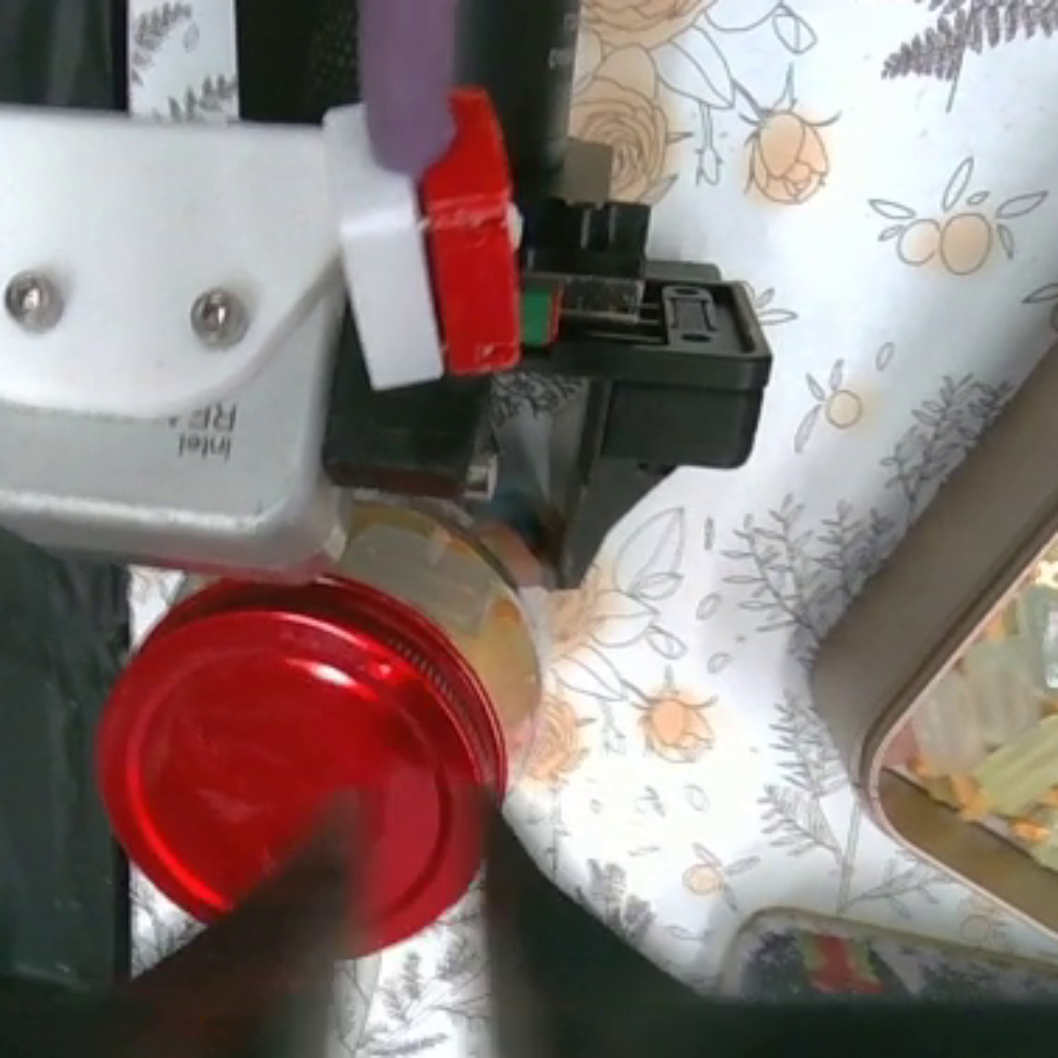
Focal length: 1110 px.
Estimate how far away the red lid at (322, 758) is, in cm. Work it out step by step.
Physical size ≈ 5.6 cm
Edge pixels: (105, 717), (466, 786)
Size in pixels = sqrt((466 - 105)^2 + (786 - 717)^2) = 368 px
Distance = focal length * physical size / size in pixels = 1110 * 5.6 / 368 = 16.9 cm
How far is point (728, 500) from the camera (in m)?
0.273
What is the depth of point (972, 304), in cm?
24.9
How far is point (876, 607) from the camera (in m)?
0.262
